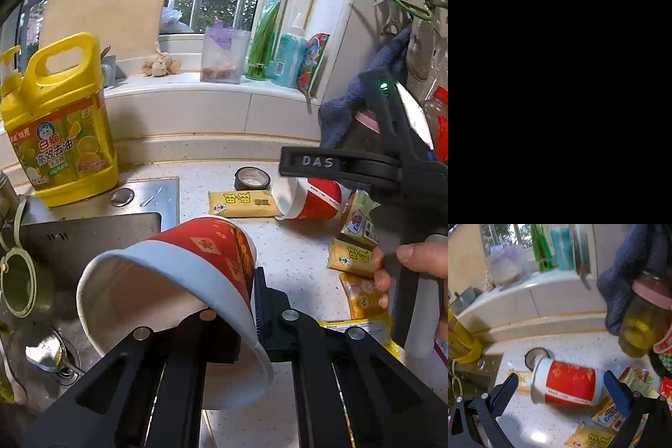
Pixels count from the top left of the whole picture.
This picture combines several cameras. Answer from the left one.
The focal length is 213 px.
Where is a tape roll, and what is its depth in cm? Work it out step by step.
Location: (252, 177)
Edge pixels: (234, 178), (270, 178)
Size in the image = 270 - 234 = 36 px
Physical size ≈ 5.1 cm
Distance = focal length × physical size / size in the image = 213 × 5.1 / 36 = 30.2 cm
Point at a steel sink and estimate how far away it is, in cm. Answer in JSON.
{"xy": [76, 234], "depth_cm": 20.1}
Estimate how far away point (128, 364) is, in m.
0.048
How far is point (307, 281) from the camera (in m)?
0.217
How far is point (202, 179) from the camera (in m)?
0.297
